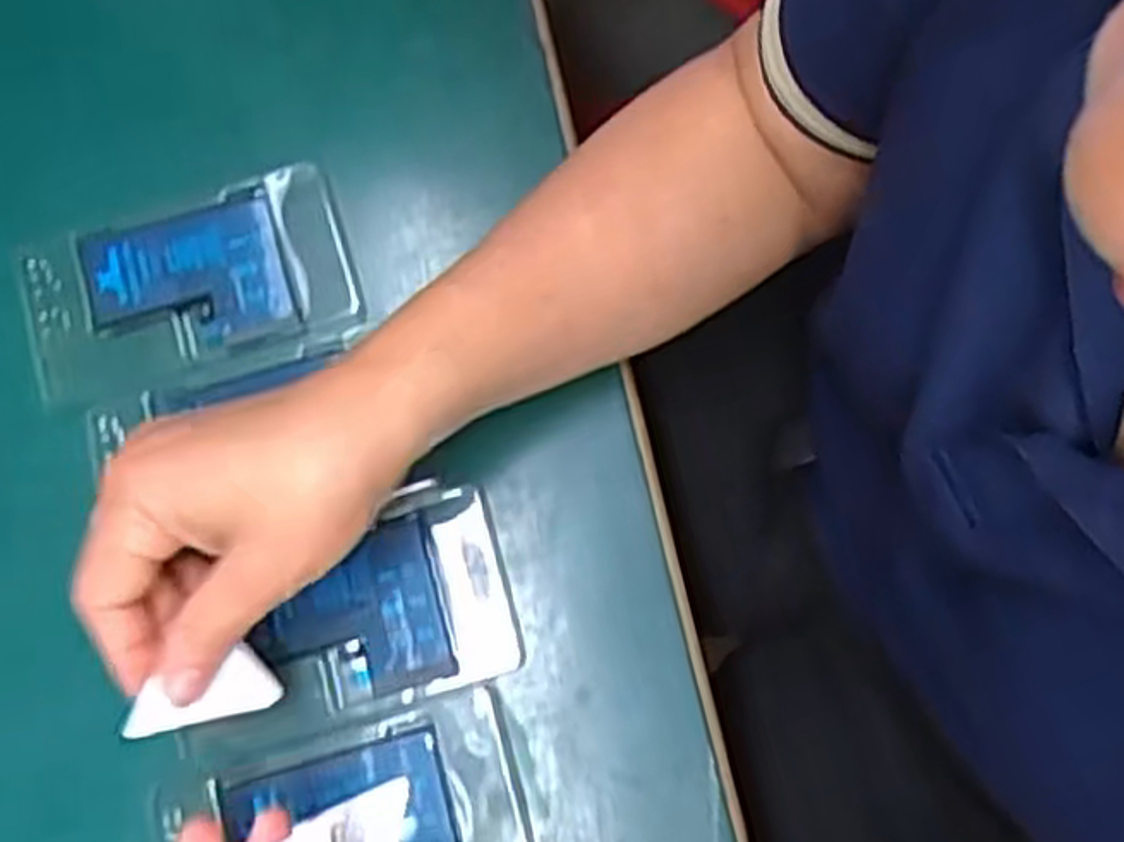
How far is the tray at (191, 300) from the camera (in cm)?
47.0
